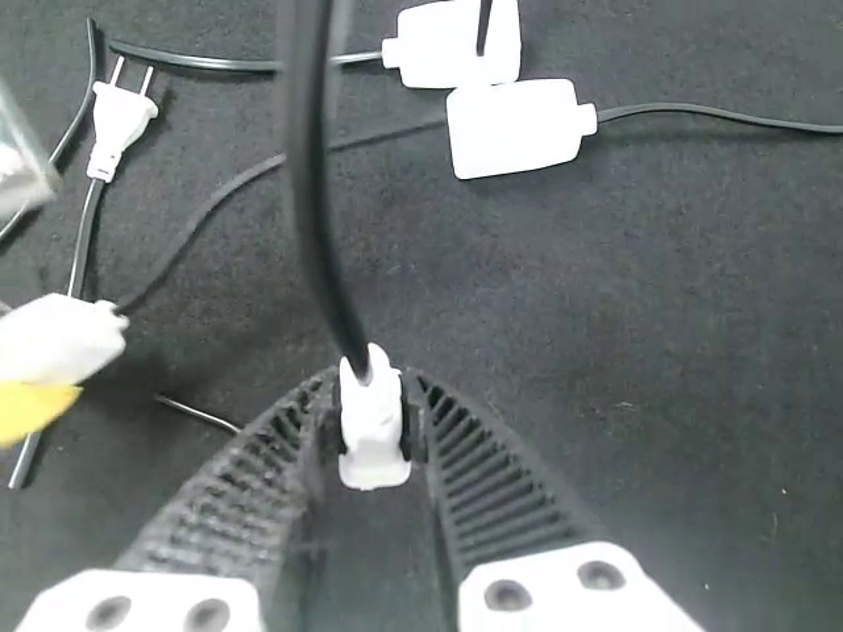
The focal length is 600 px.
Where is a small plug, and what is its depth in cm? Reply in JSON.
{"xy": [372, 441], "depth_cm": 12.0}
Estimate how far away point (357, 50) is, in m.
0.259
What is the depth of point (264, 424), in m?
0.108
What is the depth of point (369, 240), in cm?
23.4
